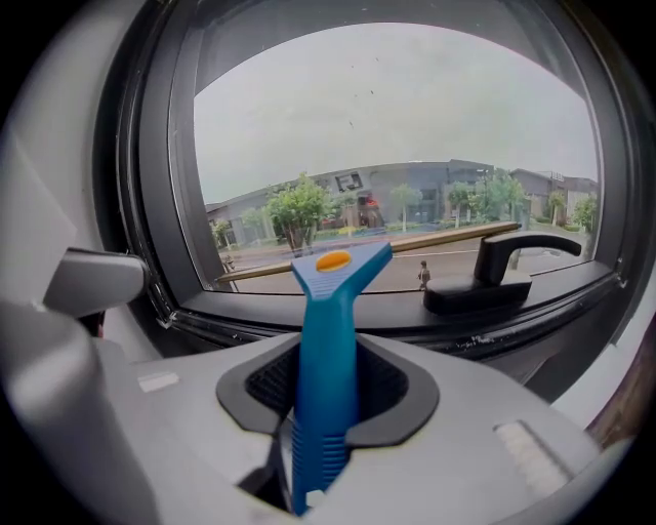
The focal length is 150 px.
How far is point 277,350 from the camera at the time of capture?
0.223 feet

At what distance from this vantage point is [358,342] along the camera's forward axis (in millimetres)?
80

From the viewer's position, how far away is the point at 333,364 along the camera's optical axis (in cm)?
7.2

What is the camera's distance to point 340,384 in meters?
0.066

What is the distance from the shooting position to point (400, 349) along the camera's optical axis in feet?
0.210

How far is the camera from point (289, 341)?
7.8 cm

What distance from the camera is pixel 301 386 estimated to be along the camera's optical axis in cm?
6.8

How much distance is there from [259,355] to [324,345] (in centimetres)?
3.4

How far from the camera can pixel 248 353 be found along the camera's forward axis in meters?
0.061

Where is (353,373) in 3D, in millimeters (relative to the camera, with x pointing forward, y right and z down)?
(71, 12, 61)

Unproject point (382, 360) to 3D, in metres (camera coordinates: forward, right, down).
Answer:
(0.061, 0.024, 0.046)

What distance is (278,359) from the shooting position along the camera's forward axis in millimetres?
64

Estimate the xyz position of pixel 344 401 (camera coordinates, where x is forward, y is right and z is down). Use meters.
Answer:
(0.060, 0.007, 0.070)
